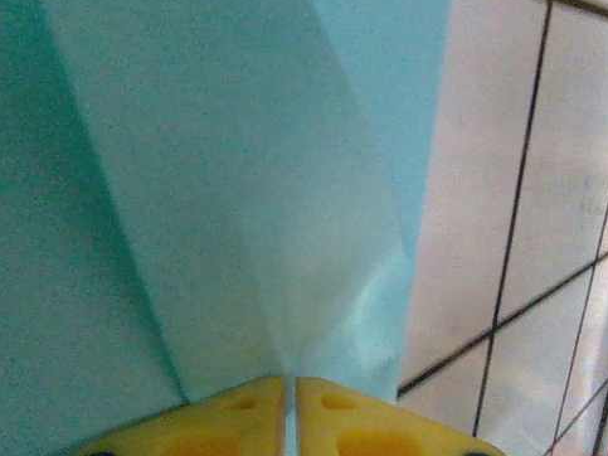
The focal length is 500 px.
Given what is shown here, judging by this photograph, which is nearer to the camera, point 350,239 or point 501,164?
point 350,239

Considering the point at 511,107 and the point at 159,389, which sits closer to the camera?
the point at 159,389

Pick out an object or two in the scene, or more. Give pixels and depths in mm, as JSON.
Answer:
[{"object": "blue paper", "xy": [193, 165], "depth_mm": 69}]

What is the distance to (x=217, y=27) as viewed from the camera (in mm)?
66

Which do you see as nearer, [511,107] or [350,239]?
[350,239]

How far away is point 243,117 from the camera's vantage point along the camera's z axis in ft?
0.240

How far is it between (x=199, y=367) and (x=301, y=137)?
0.133 ft

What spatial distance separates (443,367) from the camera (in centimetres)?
14.5

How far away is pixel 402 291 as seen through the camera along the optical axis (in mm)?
117

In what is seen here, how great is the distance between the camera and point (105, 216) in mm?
62

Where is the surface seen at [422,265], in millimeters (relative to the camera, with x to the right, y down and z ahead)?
(28, 9, 121)

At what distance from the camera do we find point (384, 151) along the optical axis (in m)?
0.099

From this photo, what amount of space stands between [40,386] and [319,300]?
0.167 feet

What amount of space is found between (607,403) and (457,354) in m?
0.251

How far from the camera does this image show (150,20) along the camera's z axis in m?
0.059

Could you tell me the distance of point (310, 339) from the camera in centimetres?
9.8

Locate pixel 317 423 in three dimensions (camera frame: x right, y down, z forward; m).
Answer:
(0.002, 0.028, 0.072)

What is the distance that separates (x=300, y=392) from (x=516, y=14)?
0.104 m
